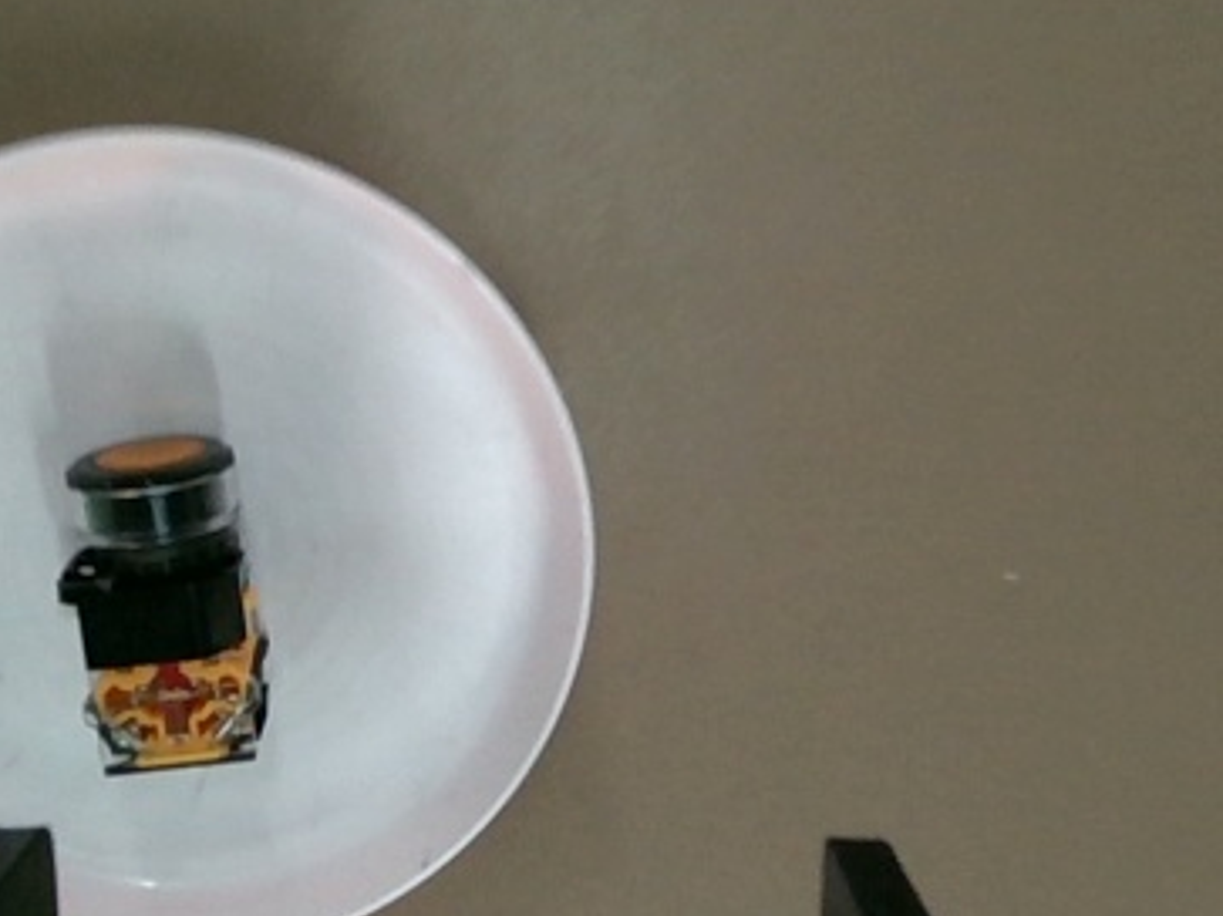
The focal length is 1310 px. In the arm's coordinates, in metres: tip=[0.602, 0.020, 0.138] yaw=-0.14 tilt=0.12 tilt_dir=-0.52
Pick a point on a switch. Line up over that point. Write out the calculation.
Switch: at (160, 594)
Where the gripper would land: (414, 562)
Gap right in the picture ≈ -0.053 m
Gap up in the picture ≈ 0.003 m
Picture right, in the arm's axes = (cos(yaw), sin(yaw)) = (cos(-0.14), sin(-0.14)) = (0.990, -0.140)
Picture up, in the arm's axes = (-sin(yaw), cos(yaw)) = (0.140, 0.990)
Move = gap right · picture right + gap up · picture up = -0.053 · (0.990, -0.140) + 0.003 · (0.140, 0.990) = (-0.052, 0.010) m
Target = tip + move = (0.602, 0.020) + (-0.052, 0.010) = (0.550, 0.030) m
Length of the move = √((-0.052)² + 0.010²) = 0.053 m
Already lined up (within 0.02 m)? 0.053 ≥ 0.02, so no
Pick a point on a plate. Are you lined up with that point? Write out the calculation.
Plate: at (412, 493)
Where the gripper would land: (414, 562)
Gap right in the picture ≈ 0.000 m
Gap up in the picture ≈ 0.016 m
Picture right, in the arm's axes = (cos(yaw), sin(yaw)) = (cos(-0.14), sin(-0.14)) = (0.990, -0.140)
Picture up, in the arm's axes = (-sin(yaw), cos(yaw)) = (0.140, 0.990)
Move = gap right · picture right + gap up · picture up = 0.000 · (0.990, -0.140) + 0.016 · (0.140, 0.990) = (0.002, 0.016) m
Target = tip + move = (0.602, 0.020) + (0.002, 0.016) = (0.604, 0.036) m
Length of the move = √(0.002² + 0.016²) = 0.016 m
Lined up (within 0.02 m)? 0.016 < 0.02, so yes
